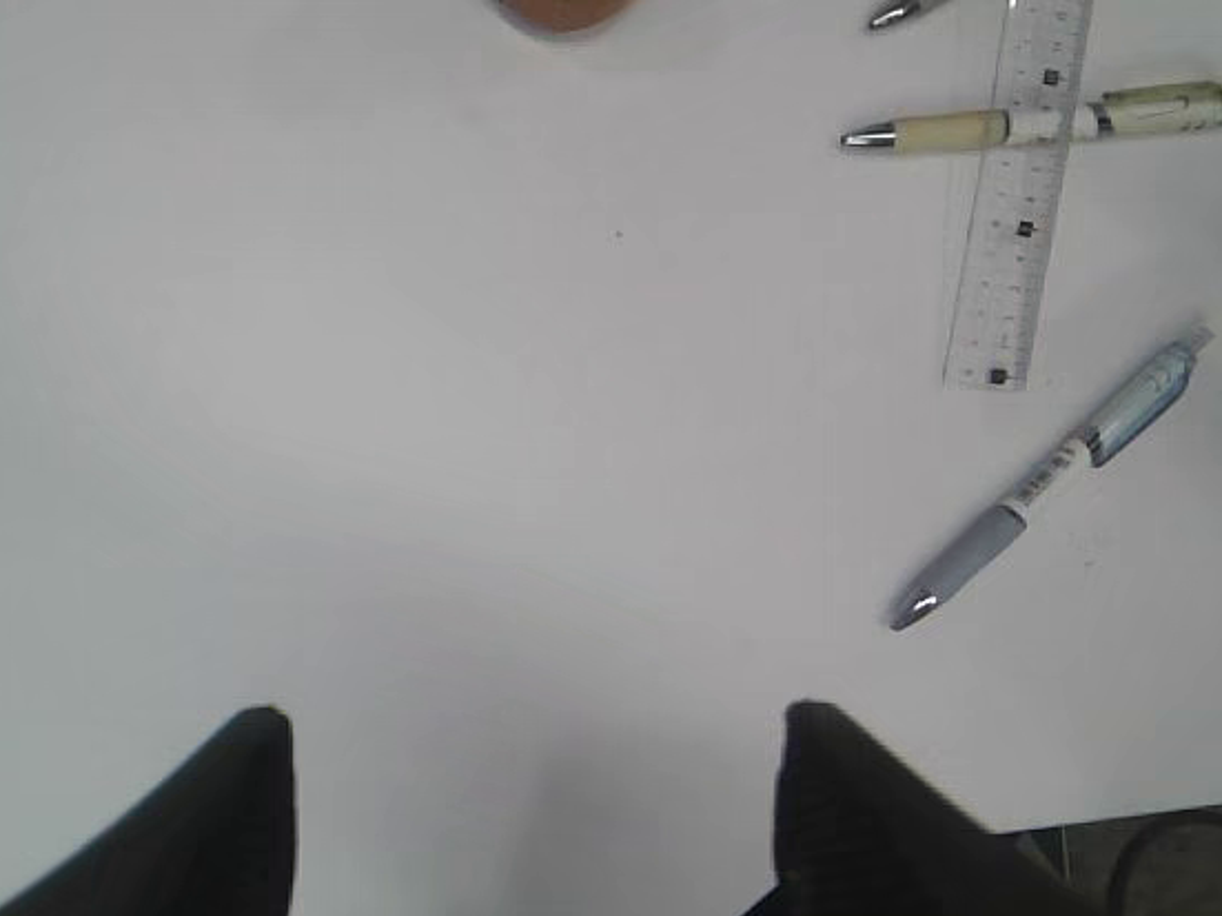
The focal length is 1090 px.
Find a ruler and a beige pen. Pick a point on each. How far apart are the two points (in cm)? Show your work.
Ruler: pixel (1021, 231), depth ≈ 37.3 cm
Beige pen: pixel (1194, 105), depth ≈ 37.2 cm
Offset in the image plane ≈ 7.2 cm
Depth offset = 37.3 − 37.2 = 0.1 cm
Straight-line distance = √(offset in the image plane² + depth offset²) = √(7.2² + 0.1²) = 7.2 cm
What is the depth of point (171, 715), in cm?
35.7
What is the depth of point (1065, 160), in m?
0.374
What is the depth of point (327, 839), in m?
0.360
